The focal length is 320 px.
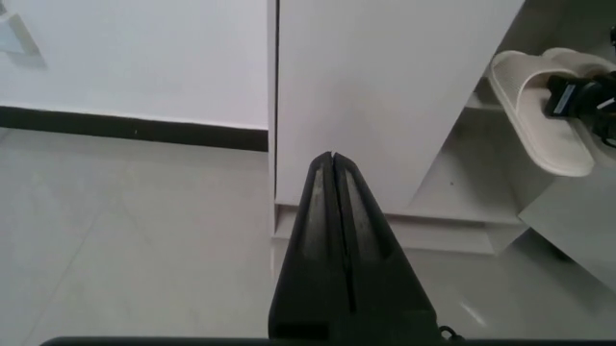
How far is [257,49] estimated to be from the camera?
0.554 meters

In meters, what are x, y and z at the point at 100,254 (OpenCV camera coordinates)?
(-0.360, 0.137, 0.546)

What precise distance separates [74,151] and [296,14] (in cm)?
63.7

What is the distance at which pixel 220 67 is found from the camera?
1.913ft

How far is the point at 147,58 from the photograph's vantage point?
22.59 inches

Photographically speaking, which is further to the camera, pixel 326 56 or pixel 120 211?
pixel 120 211

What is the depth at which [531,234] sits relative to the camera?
65.1cm

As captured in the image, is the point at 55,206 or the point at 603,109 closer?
the point at 603,109

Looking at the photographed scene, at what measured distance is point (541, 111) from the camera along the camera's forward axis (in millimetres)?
338

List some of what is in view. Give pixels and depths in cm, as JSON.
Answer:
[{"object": "cream slippers", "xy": [539, 106], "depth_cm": 34.0}, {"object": "floor", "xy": [126, 239], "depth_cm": 56.7}]

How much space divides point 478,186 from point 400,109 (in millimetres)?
298

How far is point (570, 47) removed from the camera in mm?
450

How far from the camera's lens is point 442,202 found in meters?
0.529

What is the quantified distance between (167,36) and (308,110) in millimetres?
352

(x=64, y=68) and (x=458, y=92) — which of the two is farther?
(x=64, y=68)

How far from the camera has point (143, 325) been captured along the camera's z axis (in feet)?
1.589

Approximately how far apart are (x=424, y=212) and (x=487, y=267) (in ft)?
0.707

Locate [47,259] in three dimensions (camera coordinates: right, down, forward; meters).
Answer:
(-0.446, 0.143, 0.536)
